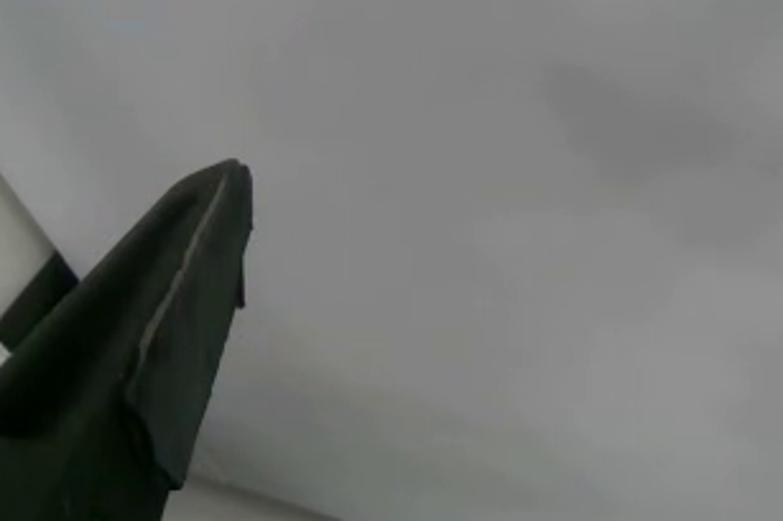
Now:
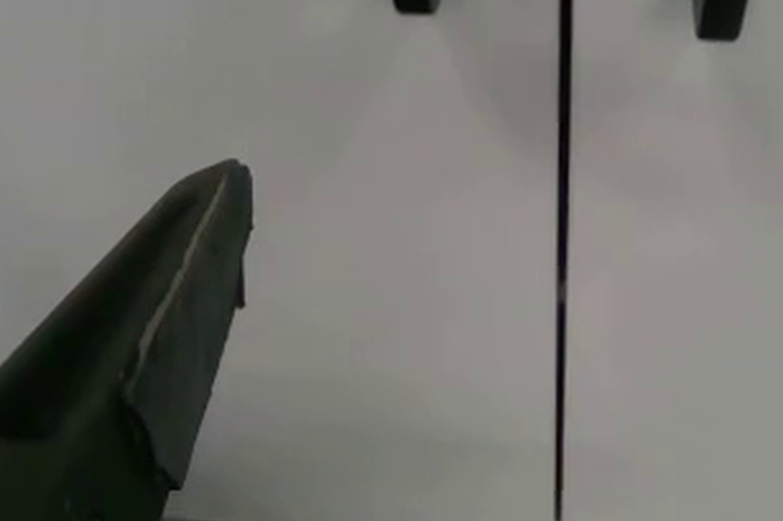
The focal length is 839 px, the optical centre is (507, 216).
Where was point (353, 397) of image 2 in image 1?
[599, 463]
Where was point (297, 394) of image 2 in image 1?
[538, 448]
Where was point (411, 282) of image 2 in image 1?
[730, 377]
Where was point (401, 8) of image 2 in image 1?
out of view
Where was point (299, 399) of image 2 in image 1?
[538, 453]
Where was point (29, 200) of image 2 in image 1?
[350, 227]
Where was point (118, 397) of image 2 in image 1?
on the gripper
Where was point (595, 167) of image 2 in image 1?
out of view
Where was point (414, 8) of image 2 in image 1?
out of view
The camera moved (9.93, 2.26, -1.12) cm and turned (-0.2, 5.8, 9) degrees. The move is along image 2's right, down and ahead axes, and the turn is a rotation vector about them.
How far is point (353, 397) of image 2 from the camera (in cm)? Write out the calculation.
In image 1: (599, 463)
Lens distortion: small
Without the rotation = (599, 463) rotated by (0.2, -5.8, -9) degrees = (551, 447)
Disparity in x = 551 - 353 = 198 px
Pixels from centre = 551 - 507 = 44 px
Depth = (focal length * move right - pixels from centre * move ahead) / disparity = (839 * 9.93 - 44 * (-1.12)) / 198 = (8331.27 - (-49.28)) / 198 = 8380.55 / 198 = 42.3 cm
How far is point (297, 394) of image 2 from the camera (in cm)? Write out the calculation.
In image 1: (538, 448)
Lens distortion: small
Without the rotation = (538, 448) rotated by (0.2, -5.8, -9) degrees = (489, 444)
Disparity in x = 489 - 297 = 192 px
Pixels from centre = 489 - 507 = -18 px
Depth = (focal length * move right - pixels from centre * move ahead) / disparity = (839 * 9.93 - (-18) * (-1.12)) / 192 = (8331.27 - 20.16) / 192 = 8311.11 / 192 = 43.3 cm
